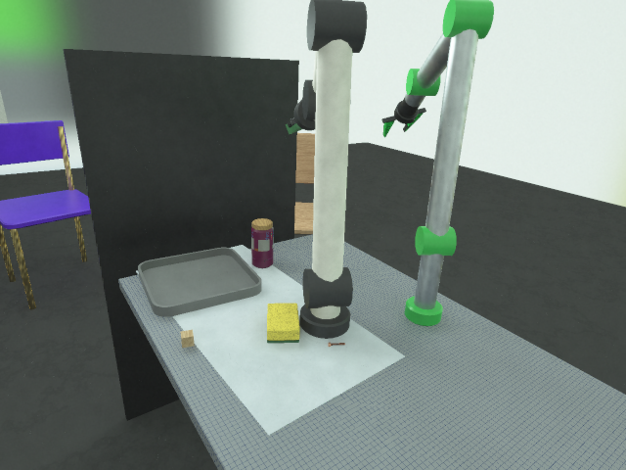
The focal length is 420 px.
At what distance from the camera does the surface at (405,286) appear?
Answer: 1095 mm or so.
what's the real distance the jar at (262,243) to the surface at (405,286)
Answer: About 396 mm apart.
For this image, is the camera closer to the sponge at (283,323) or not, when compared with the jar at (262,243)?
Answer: Yes.
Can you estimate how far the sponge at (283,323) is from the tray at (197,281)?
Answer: About 318 mm.
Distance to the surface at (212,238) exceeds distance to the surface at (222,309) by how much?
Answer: Close to 475 mm.
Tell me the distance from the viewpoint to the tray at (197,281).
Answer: Roughly 1063 mm.
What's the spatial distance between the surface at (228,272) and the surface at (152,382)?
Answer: They're about 658 mm apart.
